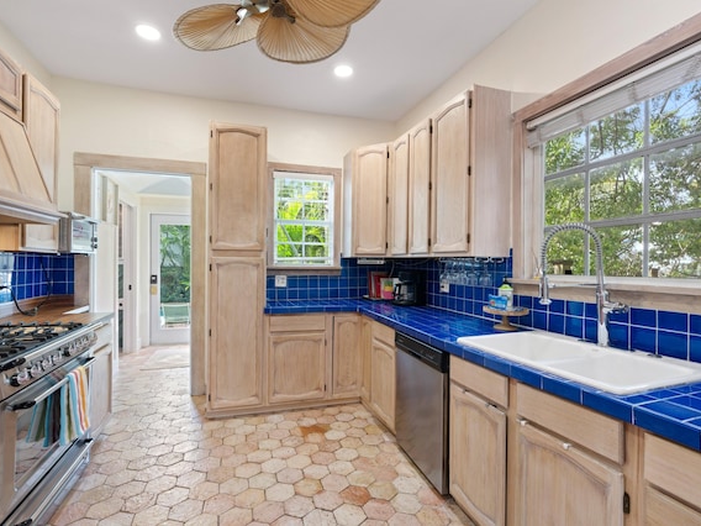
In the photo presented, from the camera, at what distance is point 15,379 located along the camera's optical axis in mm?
1517

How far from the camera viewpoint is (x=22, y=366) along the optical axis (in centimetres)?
157

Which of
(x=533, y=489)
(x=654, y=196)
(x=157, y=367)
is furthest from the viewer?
(x=157, y=367)

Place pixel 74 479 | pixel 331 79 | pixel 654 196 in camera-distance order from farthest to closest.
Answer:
1. pixel 331 79
2. pixel 74 479
3. pixel 654 196

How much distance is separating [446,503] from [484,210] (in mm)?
1643

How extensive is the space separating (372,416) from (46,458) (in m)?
2.10

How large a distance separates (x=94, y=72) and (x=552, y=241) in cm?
359

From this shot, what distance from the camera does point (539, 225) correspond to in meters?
2.27

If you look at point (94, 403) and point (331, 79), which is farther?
point (331, 79)

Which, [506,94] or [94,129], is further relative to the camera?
[94,129]

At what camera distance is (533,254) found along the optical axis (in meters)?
2.28

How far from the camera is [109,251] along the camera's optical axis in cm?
368

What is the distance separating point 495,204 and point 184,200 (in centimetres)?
460

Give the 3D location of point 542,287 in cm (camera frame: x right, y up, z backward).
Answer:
(90, -11, -175)

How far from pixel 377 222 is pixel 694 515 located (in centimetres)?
265

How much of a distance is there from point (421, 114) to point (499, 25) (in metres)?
1.13

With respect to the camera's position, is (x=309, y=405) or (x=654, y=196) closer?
(x=654, y=196)

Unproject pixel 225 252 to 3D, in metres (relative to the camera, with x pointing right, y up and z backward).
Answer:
(-1.00, 0.08, -2.95)

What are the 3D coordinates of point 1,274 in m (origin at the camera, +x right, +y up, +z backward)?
(-2.34, -0.08, -2.46)

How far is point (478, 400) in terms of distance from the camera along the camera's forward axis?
1.69 meters

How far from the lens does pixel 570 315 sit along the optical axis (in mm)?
1933

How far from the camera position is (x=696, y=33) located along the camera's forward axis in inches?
55.9

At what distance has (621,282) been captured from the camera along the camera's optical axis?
1.80 m
